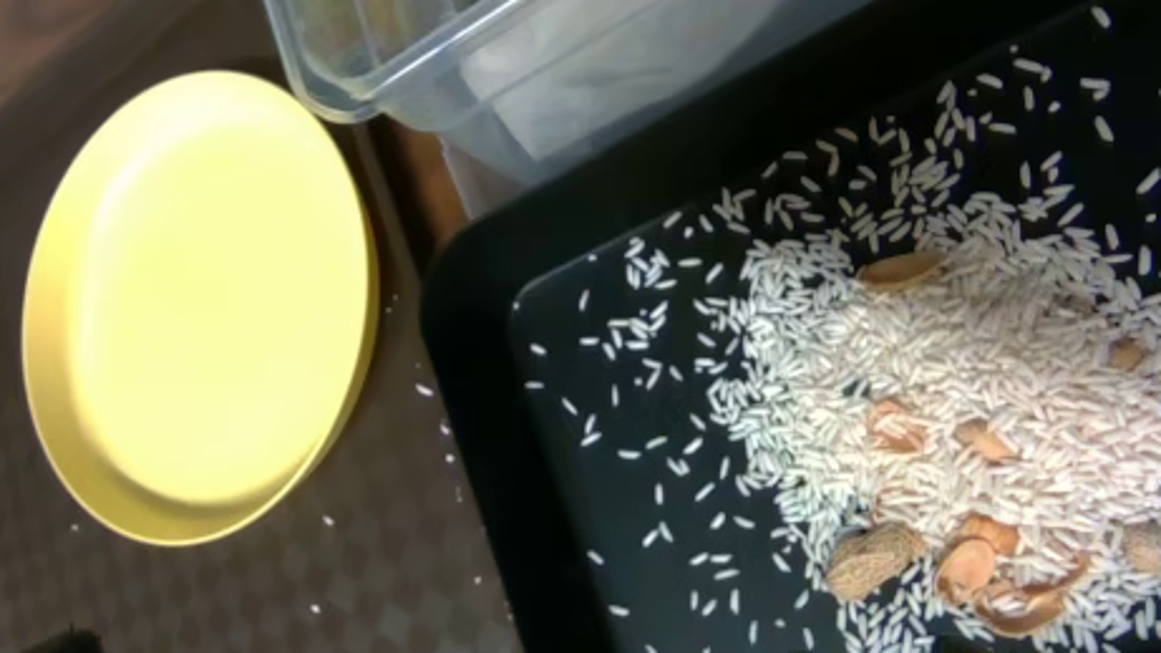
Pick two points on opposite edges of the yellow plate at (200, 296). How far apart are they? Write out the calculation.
Physical size ~ 18.1 cm
Opposite edges: (200, 74), (200, 540)
Apparent size = 540 - 74 = 466 px
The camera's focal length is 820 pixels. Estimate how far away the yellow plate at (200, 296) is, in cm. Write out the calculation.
Distance from the camera = focal length * physical size / apparent size = 820 * 18.1 / 466 = 31.8 cm
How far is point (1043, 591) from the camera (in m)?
0.200
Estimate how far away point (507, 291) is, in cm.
26.7
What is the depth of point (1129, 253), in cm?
19.6
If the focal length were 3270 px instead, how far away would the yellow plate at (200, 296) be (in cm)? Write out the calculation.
Distance from the camera = focal length * physical size / apparent size = 3270 * 18.1 / 466 = 127.0 cm
